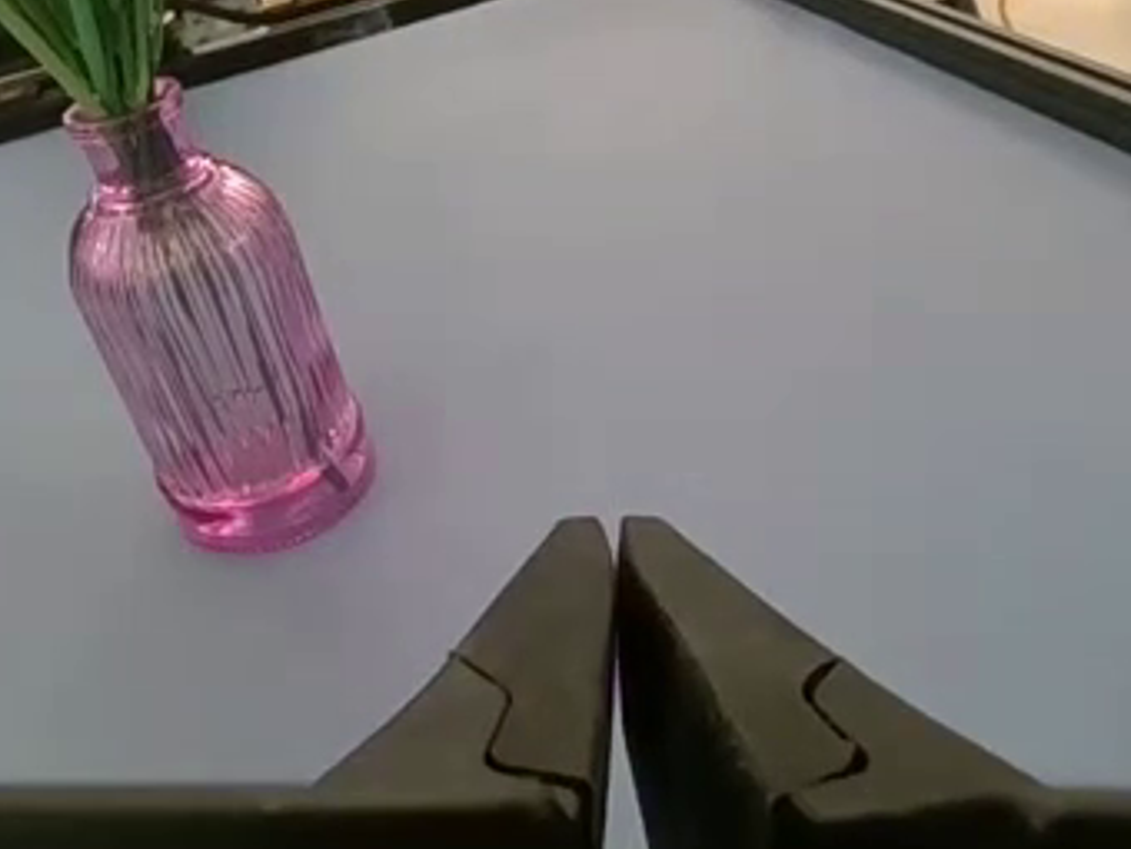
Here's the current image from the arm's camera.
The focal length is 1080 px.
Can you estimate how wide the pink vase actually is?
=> 58 mm
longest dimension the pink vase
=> 126 mm
